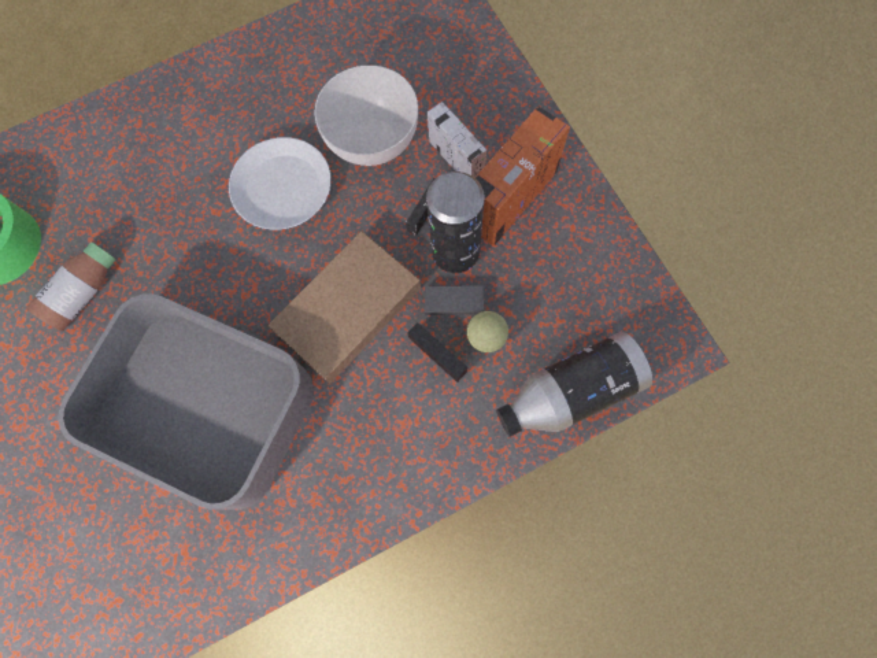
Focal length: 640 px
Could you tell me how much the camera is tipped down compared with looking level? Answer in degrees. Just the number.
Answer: 74
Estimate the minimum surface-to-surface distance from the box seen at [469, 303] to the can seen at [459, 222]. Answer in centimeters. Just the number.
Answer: 1.7
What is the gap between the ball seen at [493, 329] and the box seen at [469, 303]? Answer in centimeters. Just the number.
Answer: 0.5
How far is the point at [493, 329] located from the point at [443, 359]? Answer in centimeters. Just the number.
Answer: 6.0
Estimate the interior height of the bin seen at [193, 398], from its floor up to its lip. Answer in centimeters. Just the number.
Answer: 5.8
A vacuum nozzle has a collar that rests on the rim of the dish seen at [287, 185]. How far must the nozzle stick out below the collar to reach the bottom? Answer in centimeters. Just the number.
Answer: 1.4
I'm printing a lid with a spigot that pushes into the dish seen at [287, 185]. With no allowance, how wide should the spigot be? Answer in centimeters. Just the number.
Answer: 11.3
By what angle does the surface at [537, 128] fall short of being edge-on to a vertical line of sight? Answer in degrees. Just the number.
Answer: 90
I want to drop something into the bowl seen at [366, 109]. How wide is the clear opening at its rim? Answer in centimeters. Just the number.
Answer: 11.0
